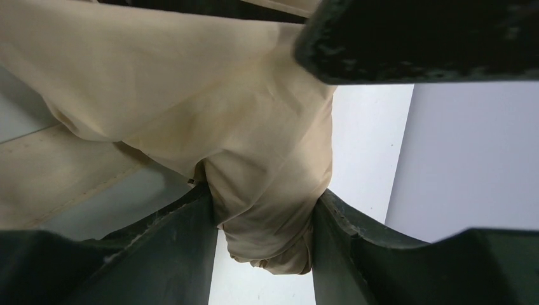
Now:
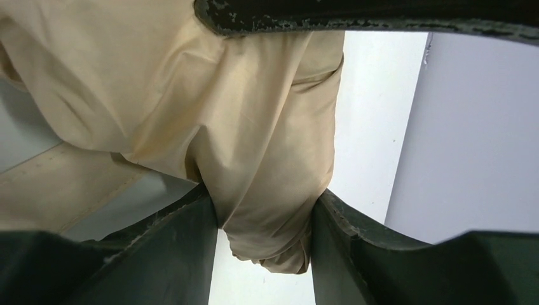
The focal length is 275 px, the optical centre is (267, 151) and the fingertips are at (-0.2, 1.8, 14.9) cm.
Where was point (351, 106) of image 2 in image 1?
[347, 111]
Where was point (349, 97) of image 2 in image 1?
[345, 103]
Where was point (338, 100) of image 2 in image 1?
[334, 105]
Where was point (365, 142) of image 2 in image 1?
[363, 148]
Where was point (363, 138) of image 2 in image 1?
[360, 145]
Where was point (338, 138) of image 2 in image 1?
[335, 140]
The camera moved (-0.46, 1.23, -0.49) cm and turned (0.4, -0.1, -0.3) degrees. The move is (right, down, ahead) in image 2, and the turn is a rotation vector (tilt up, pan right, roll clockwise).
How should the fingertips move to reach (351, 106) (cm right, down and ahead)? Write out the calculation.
Same point in image 1: (347, 111)
Lens distortion: small
With the camera's turn undone = (347, 111) rotated by (-0.4, 0.1, 0.3) degrees = (348, 113)
Disparity in y = 113 − 106 = 7 px, too small to triangulate
Depth ≈ 28.4 cm
Right of the camera = (x − centre x) × depth / focal length = (351 − 267) × 28.4 / 275 = 8.7 cm
Down from the camera = (y − centre y) × depth / focal length = (106 − 151) × 28.4 / 275 = -4.6 cm
Offset = (right, down, depth) − fingertips = (8.7, -4.6, 28.4) − (-0.2, 1.8, 14.9) = (8.9, -6.4, 13.5) cm
Between the fingers? no
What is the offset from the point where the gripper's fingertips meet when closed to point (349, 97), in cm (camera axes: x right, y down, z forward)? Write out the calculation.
Same point in image 1: (345, 103)
Lens distortion: small
With the camera's turn undone = (345, 103) rotated by (-0.4, 0.1, 0.3) degrees = (346, 105)
Disparity in y = 105 − 97 = 8 px, too small to triangulate
Depth ≈ 27.2 cm
Right of the camera = (x − centre x) × depth / focal length = (349 − 267) × 27.2 / 275 = 8.1 cm
Down from the camera = (y − centre y) × depth / focal length = (97 − 151) × 27.2 / 275 = -5.3 cm
Offset = (right, down, depth) − fingertips = (8.1, -5.3, 27.2) − (-0.2, 1.8, 14.9) = (8.3, -7.1, 12.3) cm
Between the fingers? no
